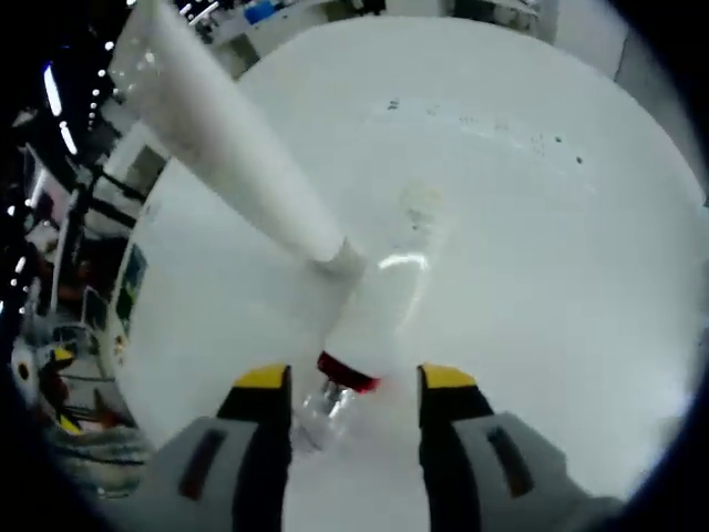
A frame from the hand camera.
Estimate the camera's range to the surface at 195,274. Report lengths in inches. Roughly 8.6 inches.
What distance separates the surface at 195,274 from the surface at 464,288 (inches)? Roughly 10.5 inches.
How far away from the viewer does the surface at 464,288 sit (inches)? Roughly 5.8 inches.
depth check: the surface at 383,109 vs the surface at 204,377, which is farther The surface at 383,109.
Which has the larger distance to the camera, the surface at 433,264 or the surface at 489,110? The surface at 489,110.
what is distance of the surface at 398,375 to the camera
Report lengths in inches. Roughly 5.6 inches.
